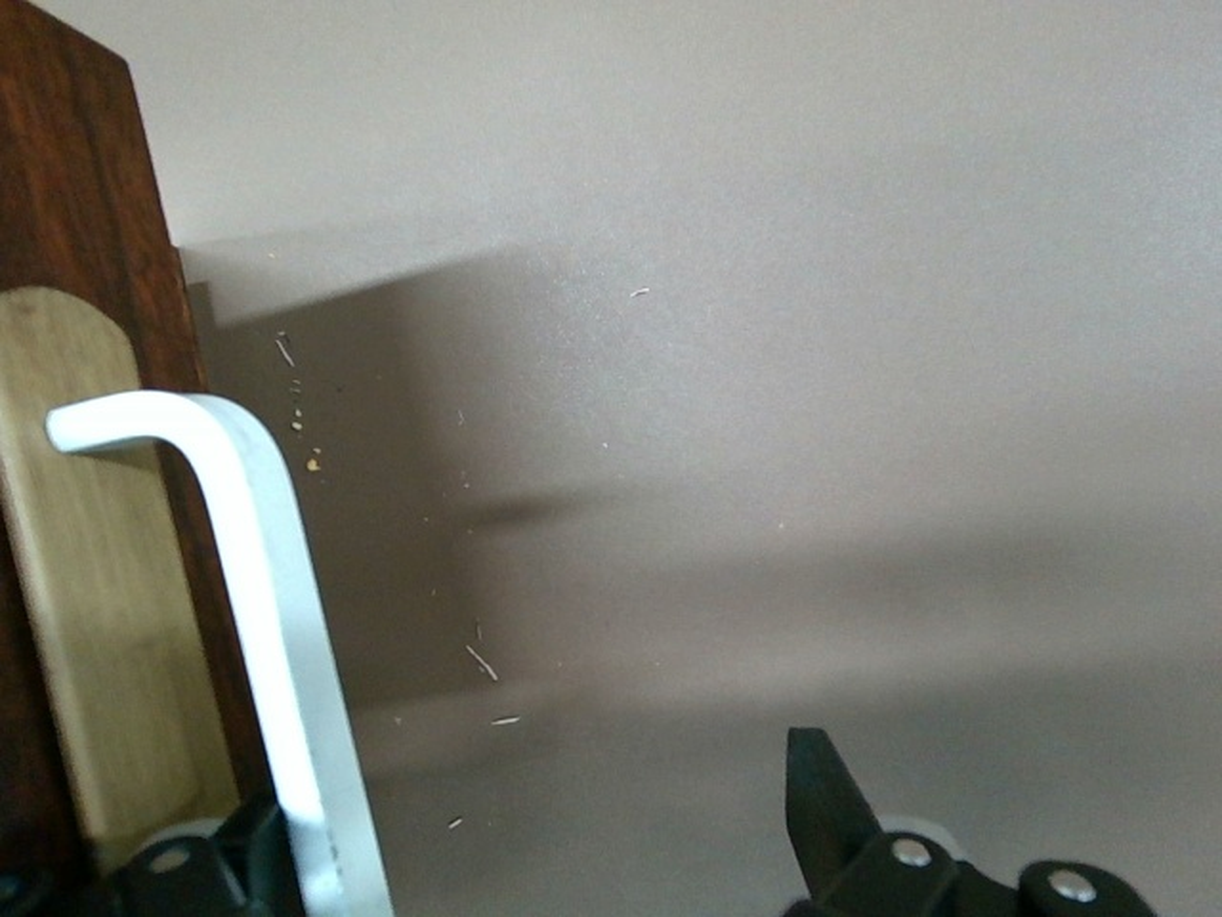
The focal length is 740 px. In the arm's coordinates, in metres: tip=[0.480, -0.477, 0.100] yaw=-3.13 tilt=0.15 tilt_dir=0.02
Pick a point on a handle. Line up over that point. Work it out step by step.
Handle: at (268, 631)
Going straight down, the gripper lands at: (634, 610)
Error right in the picture ≈ -0.038 m
Error up in the picture ≈ 0.040 m (measured parallel to the ground, though from here the point appears below the landing spot)
Picture right, in the arm's axes = (cos(yaw), sin(yaw)) = (cos(-3.13), sin(-3.13)) = (-1.000, -0.012)
Picture up, in the arm's axes = (-sin(yaw), cos(yaw)) = (0.012, -1.000)
Move = error right × picture right + error up × picture up = -0.038 × (-1.000, -0.012) + 0.040 × (0.012, -1.000) = (0.038, -0.040) m
New position = tip + move = (0.480, -0.477) + (0.038, -0.040) = (0.518, -0.517) m
Distance to move = √(0.038² + (-0.040)²) = 0.055 m
Lined up to begin with (within 0.02 m)? 0.055 ≥ 0.02, so no
